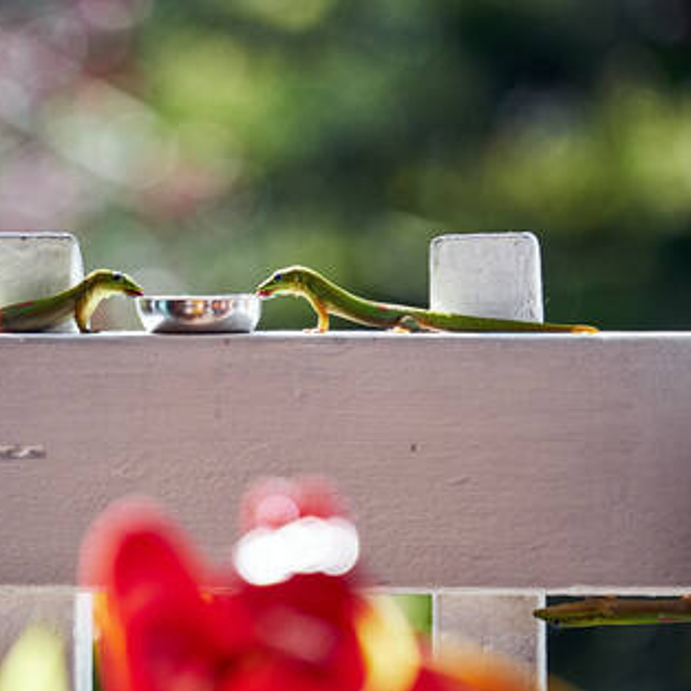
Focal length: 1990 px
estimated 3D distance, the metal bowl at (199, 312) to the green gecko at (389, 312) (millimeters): 142
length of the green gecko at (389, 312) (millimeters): 134
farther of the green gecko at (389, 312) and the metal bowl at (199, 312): green gecko
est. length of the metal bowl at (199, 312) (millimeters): 38
